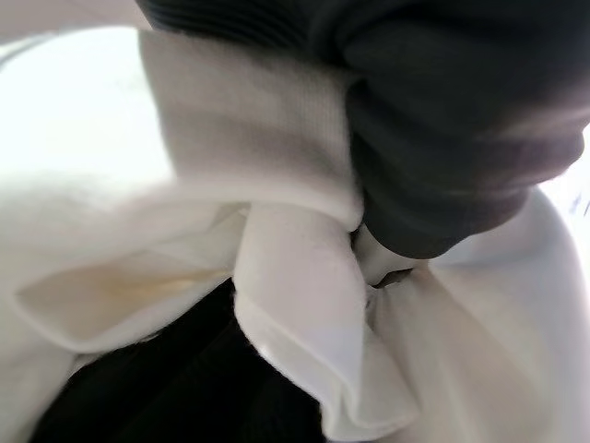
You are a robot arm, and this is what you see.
the surface at (81, 91) / the surface at (194, 255) distance - 0.04 meters.
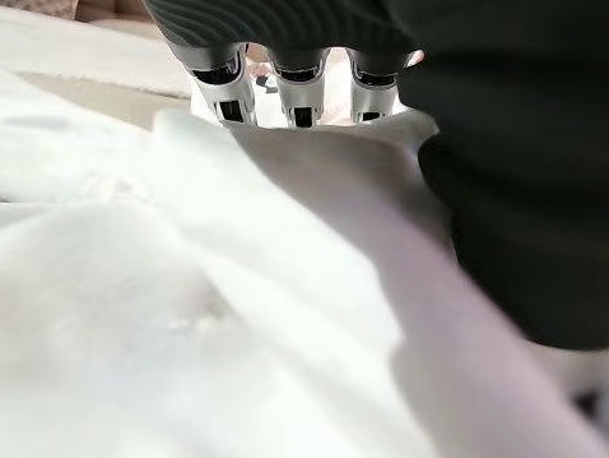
the surface at (551, 320) / the surface at (0, 153) distance - 0.27 meters.
